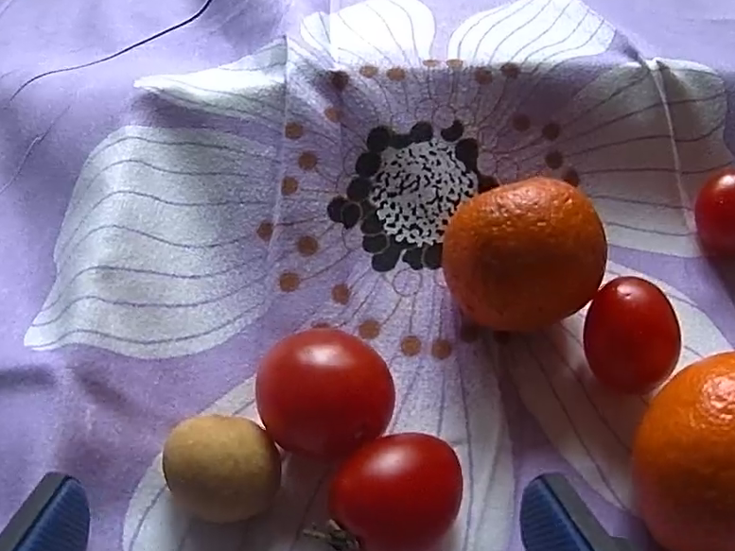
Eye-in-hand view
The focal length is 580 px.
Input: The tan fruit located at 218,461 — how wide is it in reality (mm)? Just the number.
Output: 26
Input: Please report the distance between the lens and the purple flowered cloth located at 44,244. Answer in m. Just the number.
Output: 0.174
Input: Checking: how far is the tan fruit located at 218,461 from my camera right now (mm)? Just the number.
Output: 119
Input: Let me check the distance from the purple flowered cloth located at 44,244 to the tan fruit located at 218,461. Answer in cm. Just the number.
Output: 10.3
